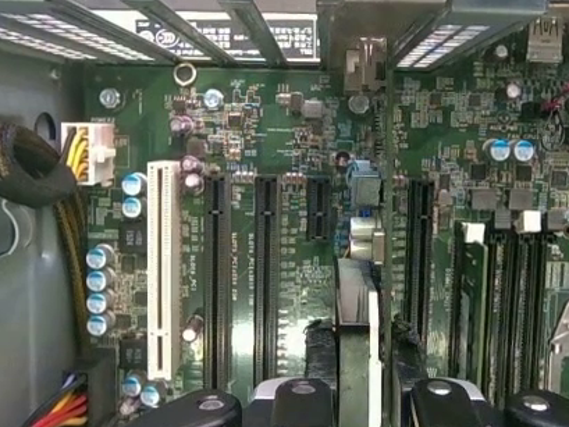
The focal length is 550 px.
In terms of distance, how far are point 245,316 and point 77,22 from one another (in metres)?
0.134

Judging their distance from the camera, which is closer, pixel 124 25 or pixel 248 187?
pixel 124 25

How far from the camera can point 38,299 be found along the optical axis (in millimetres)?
212

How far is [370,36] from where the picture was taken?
5.68 inches

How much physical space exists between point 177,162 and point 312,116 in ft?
0.184

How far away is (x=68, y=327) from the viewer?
234 millimetres

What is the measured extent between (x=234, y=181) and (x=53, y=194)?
0.070m

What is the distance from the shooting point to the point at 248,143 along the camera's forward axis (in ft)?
0.728

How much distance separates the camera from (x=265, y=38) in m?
0.158

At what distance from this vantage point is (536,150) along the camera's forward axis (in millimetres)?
213

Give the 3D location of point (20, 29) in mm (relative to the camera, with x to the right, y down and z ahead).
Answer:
(-70, -49, 147)

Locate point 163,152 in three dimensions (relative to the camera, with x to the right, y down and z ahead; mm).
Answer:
(-48, -25, 225)

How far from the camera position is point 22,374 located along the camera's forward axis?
0.205m

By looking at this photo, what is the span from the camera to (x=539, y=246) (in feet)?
0.709

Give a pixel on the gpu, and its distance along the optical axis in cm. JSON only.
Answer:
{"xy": [356, 390], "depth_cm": 14.3}

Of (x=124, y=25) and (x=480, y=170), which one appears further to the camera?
(x=480, y=170)

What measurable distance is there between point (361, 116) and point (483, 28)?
97mm
